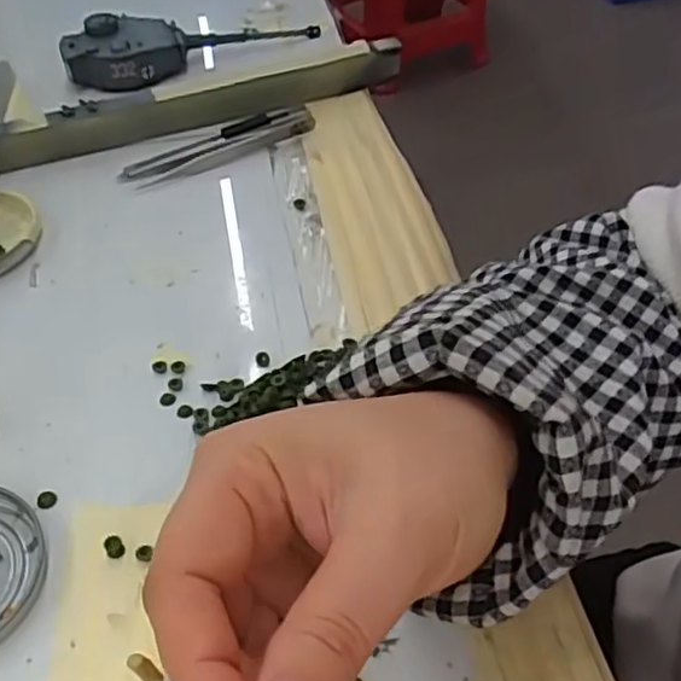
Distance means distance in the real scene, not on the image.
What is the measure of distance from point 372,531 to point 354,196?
31.5 centimetres

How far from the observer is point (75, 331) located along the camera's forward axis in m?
0.38

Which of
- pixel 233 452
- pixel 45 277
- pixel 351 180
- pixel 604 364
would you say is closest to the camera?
pixel 233 452

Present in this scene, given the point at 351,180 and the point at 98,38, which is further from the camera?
the point at 98,38

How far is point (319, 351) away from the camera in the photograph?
0.37 metres

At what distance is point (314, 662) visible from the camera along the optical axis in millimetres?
148

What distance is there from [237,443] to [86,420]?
0.18 metres

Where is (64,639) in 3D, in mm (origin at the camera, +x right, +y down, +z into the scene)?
(-103, 110, 260)

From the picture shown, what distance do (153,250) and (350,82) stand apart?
0.20 m

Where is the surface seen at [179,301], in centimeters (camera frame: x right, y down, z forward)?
(-8.6, -2.0, 39.9)

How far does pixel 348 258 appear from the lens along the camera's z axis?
422 millimetres

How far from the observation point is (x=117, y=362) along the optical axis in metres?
0.36

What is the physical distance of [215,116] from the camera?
1.702 feet

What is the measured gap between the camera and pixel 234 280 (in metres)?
0.41

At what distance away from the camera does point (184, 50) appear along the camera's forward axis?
57.2cm

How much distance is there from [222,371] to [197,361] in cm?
1.5

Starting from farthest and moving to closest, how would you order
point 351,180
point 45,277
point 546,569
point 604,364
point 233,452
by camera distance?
point 351,180 → point 45,277 → point 604,364 → point 546,569 → point 233,452

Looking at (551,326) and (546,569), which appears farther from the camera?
(551,326)

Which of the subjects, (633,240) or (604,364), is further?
(633,240)

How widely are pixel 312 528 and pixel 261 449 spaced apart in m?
0.02

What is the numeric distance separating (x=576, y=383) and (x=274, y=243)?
0.741 feet

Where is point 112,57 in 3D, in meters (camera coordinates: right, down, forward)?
(-0.161, -0.195, 0.545)

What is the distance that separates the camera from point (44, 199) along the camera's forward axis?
0.46 m
